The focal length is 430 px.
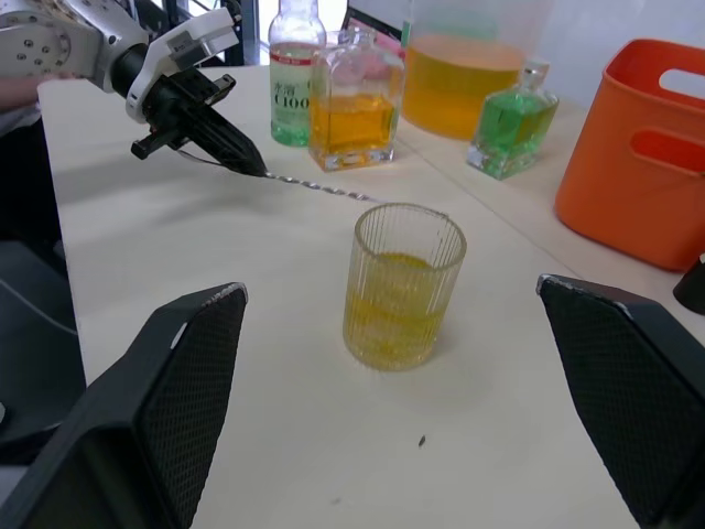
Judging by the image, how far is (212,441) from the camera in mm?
78

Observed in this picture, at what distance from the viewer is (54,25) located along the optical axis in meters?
0.327

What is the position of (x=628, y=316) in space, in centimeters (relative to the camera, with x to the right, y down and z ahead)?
(4.6, 0.9, 7.1)

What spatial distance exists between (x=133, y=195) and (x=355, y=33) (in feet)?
0.899

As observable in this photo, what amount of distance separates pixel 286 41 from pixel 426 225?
11.53 inches

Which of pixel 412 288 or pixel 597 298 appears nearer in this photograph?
pixel 597 298

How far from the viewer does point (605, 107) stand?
381 mm

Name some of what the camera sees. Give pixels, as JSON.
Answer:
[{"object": "ribbed glass", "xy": [402, 287]}]

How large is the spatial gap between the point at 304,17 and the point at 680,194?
0.394m

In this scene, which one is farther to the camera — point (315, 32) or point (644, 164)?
point (315, 32)

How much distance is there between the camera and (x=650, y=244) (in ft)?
1.327

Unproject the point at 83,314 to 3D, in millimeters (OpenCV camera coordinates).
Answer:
(-189, 38, 299)

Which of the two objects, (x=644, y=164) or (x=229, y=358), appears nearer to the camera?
(x=229, y=358)

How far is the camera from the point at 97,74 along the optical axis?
1.211 feet

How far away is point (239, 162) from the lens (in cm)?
39.4

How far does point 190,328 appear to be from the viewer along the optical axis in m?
0.070

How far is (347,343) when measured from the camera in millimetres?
305

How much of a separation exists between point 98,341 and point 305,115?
330 millimetres
